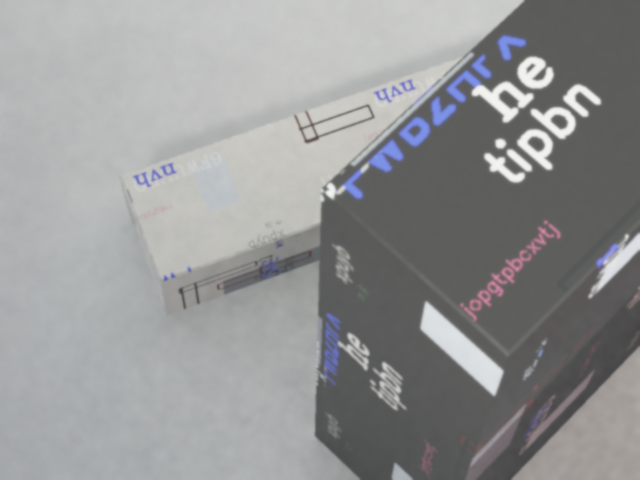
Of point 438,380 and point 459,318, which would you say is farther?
point 438,380

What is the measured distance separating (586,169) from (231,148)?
9.35 inches

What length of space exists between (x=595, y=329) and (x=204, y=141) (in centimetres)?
23.0

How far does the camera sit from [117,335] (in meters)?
0.666

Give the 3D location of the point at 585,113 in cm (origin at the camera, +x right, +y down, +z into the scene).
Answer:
(6.9, -3.3, 44.7)

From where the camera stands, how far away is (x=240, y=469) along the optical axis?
646 mm

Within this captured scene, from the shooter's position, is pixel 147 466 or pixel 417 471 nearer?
pixel 417 471

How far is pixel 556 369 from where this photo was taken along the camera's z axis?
0.515 meters

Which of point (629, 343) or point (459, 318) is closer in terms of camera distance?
point (459, 318)

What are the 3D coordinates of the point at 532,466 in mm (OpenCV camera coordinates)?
(79, 85, 648)

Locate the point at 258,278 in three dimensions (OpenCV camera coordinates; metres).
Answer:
(-0.024, 0.015, 0.670)

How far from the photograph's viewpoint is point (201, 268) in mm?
638

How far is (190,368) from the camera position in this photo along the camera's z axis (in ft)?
2.169

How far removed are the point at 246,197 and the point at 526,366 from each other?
0.692ft

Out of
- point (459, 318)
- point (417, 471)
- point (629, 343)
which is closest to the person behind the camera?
point (459, 318)

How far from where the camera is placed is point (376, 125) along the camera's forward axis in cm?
65.9

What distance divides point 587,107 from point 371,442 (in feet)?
0.602

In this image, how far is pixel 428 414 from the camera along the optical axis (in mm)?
512

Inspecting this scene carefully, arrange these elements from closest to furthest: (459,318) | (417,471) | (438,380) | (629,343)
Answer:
1. (459,318)
2. (438,380)
3. (417,471)
4. (629,343)

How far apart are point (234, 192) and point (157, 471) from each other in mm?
108

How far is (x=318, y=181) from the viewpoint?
65.0cm

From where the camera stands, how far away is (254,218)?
64.4cm

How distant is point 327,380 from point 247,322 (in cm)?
9.9
